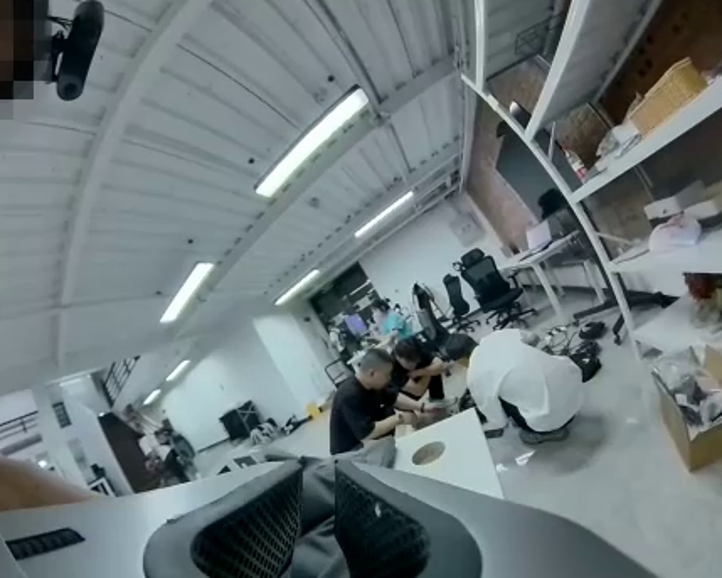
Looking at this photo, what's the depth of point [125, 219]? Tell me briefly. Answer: The depth of point [125, 219] is 5.6 feet.
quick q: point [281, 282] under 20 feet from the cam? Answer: Yes.
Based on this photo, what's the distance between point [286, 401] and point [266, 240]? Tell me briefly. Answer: The real-world distance between point [286, 401] and point [266, 240] is approximately 9.8 feet.
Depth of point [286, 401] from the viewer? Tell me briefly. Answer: The distance from the camera to point [286, 401] is 14.3 feet.
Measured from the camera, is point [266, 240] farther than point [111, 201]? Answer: Yes.
